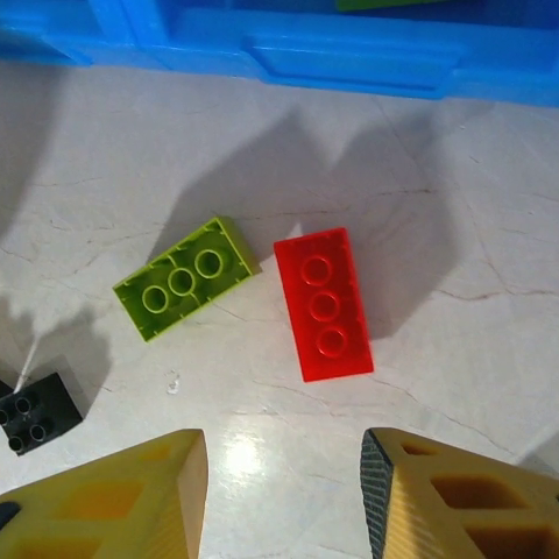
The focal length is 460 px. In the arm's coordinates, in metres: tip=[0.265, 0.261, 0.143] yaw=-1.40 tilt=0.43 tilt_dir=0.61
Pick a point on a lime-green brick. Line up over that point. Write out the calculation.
Lime-green brick: at (214, 259)
Going straight down, the gripper lands at: (332, 342)
Gap right in the image ≈ -0.055 m
Gap up in the image ≈ 0.037 m
Image right, in the arm's axes = (cos(yaw), sin(yaw)) = (cos(-1.40), sin(-1.40)) = (0.170, -0.985)
Image up, in the arm's axes = (-sin(yaw), cos(yaw)) = (0.985, 0.170)
Move = gap right × image right + gap up × image up = -0.055 × (0.170, -0.985) + 0.037 × (0.985, 0.170) = (0.027, 0.060) m
Target = tip + move = (0.265, 0.261) + (0.027, 0.060) = (0.292, 0.321) m
Distance to move = √(0.027² + 0.060²) = 0.066 m
Lined up before the move (within 0.02 m)? 0.066 ≥ 0.02, so no
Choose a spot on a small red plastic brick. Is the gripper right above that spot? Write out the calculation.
Small red plastic brick: at (315, 262)
Going straight down, the gripper lands at: (332, 342)
Gap right in the image ≈ -0.007 m
Gap up in the image ≈ 0.035 m
Image right, in the arm's axes = (cos(yaw), sin(yaw)) = (cos(-1.40), sin(-1.40)) = (0.170, -0.985)
Image up, in the arm's axes = (-sin(yaw), cos(yaw)) = (0.985, 0.170)
Move = gap right × image right + gap up × image up = -0.007 × (0.170, -0.985) + 0.035 × (0.985, 0.170) = (0.033, 0.013) m
Target = tip + move = (0.265, 0.261) + (0.033, 0.013) = (0.298, 0.274) m
Distance to move = √(0.033² + 0.013²) = 0.035 m
Lined up (within 0.02 m)? 0.035 ≥ 0.02, so no
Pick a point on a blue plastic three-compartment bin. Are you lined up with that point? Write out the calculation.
Blue plastic three-compartment bin: at (558, 52)
Going straight down, the gripper lands at: (332, 342)
Gap right in the image ≈ 0.072 m
Gap up in the image ≈ 0.099 m
Image right, in the arm's axes = (cos(yaw), sin(yaw)) = (cos(-1.40), sin(-1.40)) = (0.170, -0.985)
Image up, in the arm's axes = (-sin(yaw), cos(yaw)) = (0.985, 0.170)
Move = gap right × image right + gap up × image up = 0.072 × (0.170, -0.985) + 0.099 × (0.985, 0.170) = (0.110, -0.054) m
Target = tip + move = (0.265, 0.261) + (0.110, -0.054) = (0.375, 0.207) m
Distance to move = √(0.110² + (-0.054)²) = 0.123 m
Lined up (within 0.02 m)? 0.123 ≥ 0.02, so no
